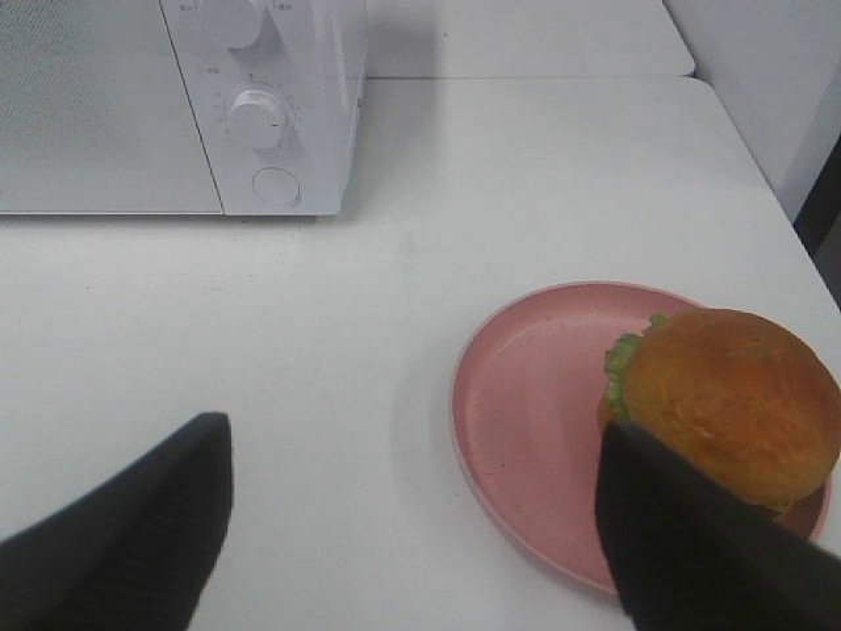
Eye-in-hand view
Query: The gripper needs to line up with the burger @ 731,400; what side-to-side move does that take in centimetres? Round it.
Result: Close to 14 centimeters to the right.
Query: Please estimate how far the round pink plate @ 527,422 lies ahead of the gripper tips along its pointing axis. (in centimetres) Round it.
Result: 24 centimeters more.
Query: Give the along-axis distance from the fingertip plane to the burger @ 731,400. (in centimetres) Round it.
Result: Still 14 centimeters.
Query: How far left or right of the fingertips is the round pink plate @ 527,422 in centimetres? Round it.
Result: For the round pink plate @ 527,422: 7 centimeters to the right.
